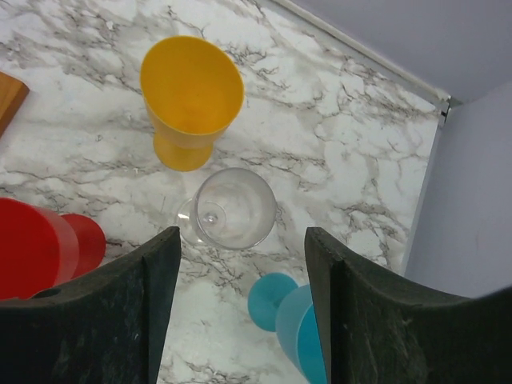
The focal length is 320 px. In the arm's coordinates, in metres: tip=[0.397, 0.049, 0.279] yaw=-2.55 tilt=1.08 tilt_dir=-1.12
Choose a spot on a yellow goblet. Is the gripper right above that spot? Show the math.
Yellow goblet: at (190, 82)
Spot straight below the gripper: (222, 237)
Gap right in the picture ≈ -0.019 m
Gap up in the picture ≈ 0.145 m
Picture right, in the arm's axes = (cos(yaw), sin(yaw)) = (cos(-2.55), sin(-2.55)) = (-0.830, -0.558)
Picture up, in the arm's axes = (-sin(yaw), cos(yaw)) = (0.558, -0.830)
Move = gap right × picture right + gap up × picture up = -0.019 × (-0.830, -0.558) + 0.145 × (0.558, -0.830) = (0.097, -0.110) m
New position = tip + move = (0.397, 0.049) + (0.097, -0.110) = (0.494, -0.061) m
Distance to move = √(0.097² + (-0.110)²) = 0.147 m
Lined up (within 0.02 m)? 0.147 ≥ 0.02, so no
